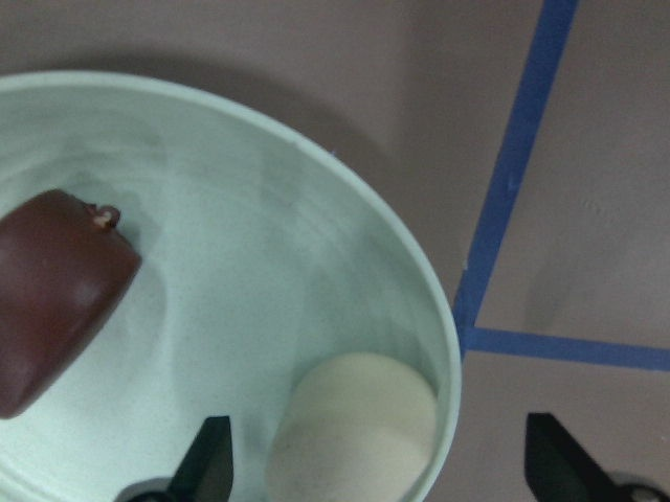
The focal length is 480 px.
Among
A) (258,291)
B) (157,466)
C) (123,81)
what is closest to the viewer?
(123,81)

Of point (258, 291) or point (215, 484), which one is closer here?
point (215, 484)

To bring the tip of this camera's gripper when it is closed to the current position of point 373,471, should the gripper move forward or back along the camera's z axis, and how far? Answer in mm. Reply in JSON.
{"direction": "back", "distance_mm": 21}

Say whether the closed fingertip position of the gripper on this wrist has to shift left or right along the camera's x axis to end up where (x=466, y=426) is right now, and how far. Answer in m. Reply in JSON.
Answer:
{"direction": "right", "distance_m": 0.038}

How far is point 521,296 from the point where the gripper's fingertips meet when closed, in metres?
0.067

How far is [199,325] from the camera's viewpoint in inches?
6.33

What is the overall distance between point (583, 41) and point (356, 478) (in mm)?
141

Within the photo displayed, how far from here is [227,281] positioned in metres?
0.155

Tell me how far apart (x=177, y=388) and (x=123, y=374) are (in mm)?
19

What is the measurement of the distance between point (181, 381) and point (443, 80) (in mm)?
131

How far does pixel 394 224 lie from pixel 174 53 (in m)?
0.076

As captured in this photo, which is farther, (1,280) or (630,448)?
(630,448)

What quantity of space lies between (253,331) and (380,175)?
6.7cm

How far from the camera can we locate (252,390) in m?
0.172

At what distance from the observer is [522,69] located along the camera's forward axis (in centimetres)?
14.0

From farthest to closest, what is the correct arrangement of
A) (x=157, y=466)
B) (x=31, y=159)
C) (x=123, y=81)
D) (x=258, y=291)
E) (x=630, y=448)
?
(x=630, y=448) → (x=157, y=466) → (x=258, y=291) → (x=31, y=159) → (x=123, y=81)

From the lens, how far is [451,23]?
134 mm

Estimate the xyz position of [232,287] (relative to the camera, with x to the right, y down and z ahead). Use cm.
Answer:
(-3.4, 1.2, 15.6)

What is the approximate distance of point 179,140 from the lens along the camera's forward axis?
5.06 inches

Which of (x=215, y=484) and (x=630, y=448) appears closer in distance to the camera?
(x=215, y=484)

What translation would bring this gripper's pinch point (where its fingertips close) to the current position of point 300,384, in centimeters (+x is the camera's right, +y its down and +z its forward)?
(-2.5, -1.3, 0.3)

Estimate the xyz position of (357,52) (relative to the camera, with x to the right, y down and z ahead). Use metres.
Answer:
(0.005, -0.055, 0.135)

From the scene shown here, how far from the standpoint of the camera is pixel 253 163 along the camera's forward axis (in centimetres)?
13.2

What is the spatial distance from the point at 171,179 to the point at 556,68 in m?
0.116

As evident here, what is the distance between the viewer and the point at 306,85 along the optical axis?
0.137 metres

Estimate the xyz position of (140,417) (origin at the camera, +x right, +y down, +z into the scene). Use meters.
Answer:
(-0.071, 0.060, 0.173)

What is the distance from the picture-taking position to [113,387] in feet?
0.550
